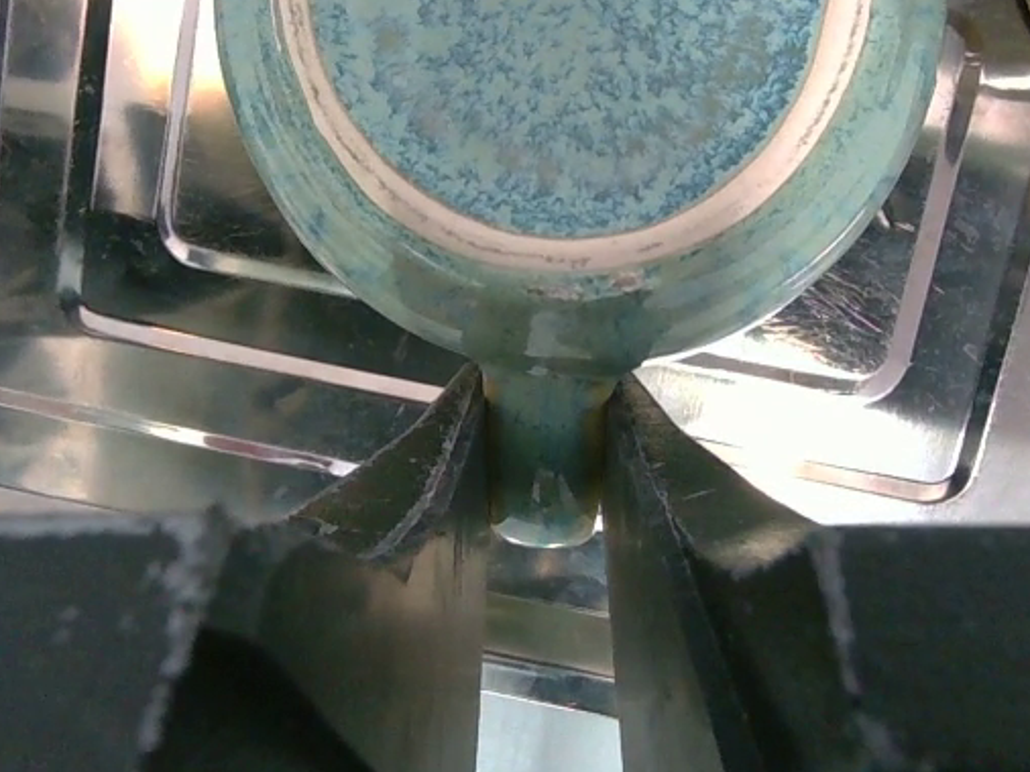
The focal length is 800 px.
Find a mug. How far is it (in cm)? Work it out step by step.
Position in the image: (581, 64)
Edge pixels: (261, 172), (898, 172)
Apparent size = 898 - 261 = 637 px
Real size: about 8.3 cm
Depth = focal length * real size / apparent size = 800 * 8.3 / 637 = 10.4 cm
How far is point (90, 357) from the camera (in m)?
0.194
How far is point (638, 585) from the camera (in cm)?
8.3
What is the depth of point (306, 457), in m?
0.193
